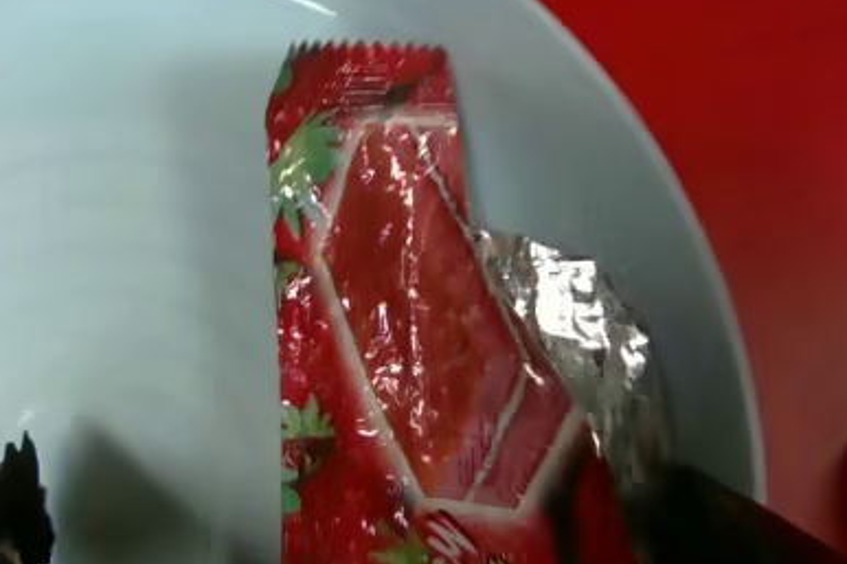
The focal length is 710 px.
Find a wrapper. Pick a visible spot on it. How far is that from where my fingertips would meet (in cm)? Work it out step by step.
Where the fingertips would meet: at (345, 500), depth ≈ 9.5 cm
Wrapper: at (455, 532), depth ≈ 9.4 cm
Ahead = object depth - fingertip depth = 9.4 - 9.5 = -0.1 cm
Right of the fingertips ≈ 1.5 cm
Down from the fingertips ≈ 0.4 cm
Distance = sqrt(ahead^2 + right^2 + down^2) = sqrt((-0.1)^2 + 1.5^2 + 0.4^2) = 1.6 cm
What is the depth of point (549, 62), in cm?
10.6
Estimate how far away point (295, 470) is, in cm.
9.8
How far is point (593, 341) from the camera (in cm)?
9.8
